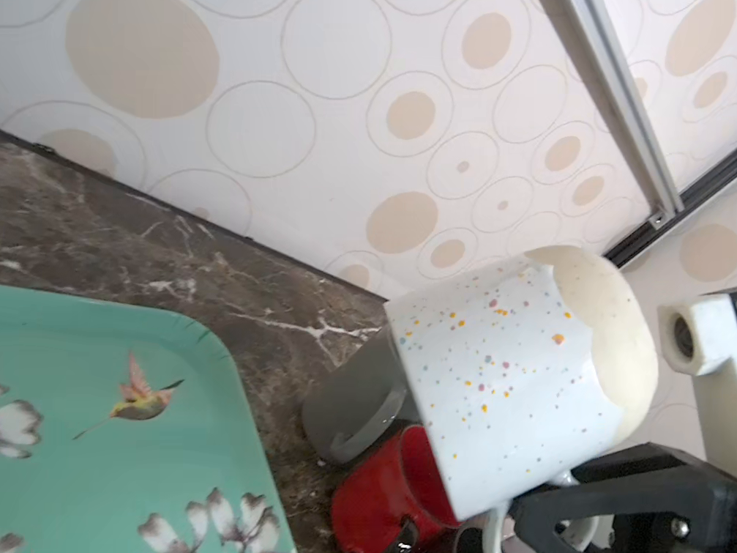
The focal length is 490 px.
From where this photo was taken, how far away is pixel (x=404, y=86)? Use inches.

Estimated at 21.5 inches.

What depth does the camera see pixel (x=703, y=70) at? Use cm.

62.2 centimeters, roughly.

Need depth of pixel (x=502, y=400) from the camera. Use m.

0.165 meters.

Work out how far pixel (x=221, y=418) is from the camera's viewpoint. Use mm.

Somewhere near 398 millimeters.

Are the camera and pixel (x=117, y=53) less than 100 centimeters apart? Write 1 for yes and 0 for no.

1

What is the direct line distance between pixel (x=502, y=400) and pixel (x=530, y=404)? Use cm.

Approximately 1.0 centimeters.

